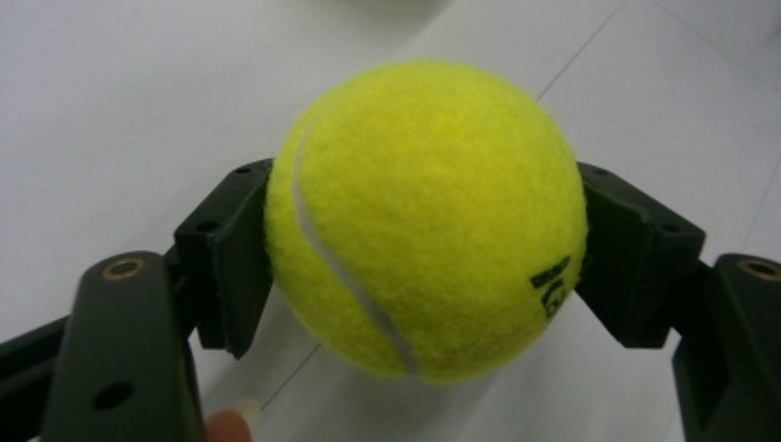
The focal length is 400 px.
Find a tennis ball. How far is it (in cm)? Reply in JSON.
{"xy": [426, 205], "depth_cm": 5.8}
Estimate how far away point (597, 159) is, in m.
0.148
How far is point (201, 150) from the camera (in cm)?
12.0
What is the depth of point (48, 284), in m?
0.100
